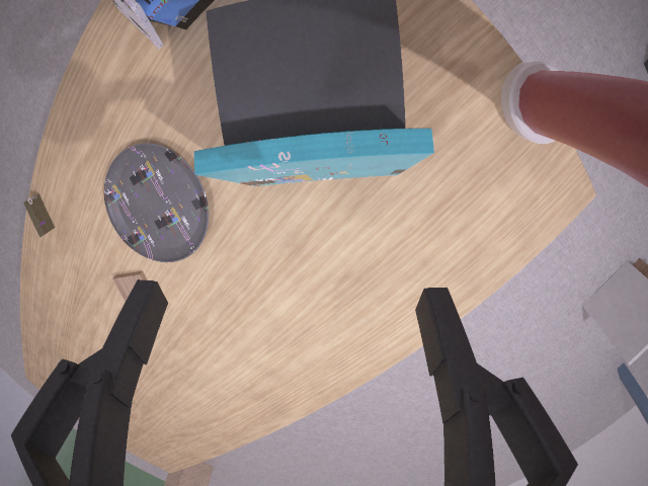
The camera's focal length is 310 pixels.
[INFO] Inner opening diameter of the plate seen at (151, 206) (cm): 14.7
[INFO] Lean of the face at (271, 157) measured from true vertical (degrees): 69
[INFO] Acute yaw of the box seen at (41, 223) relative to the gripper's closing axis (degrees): 72
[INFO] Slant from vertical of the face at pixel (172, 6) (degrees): 0
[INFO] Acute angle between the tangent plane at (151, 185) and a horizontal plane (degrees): 0
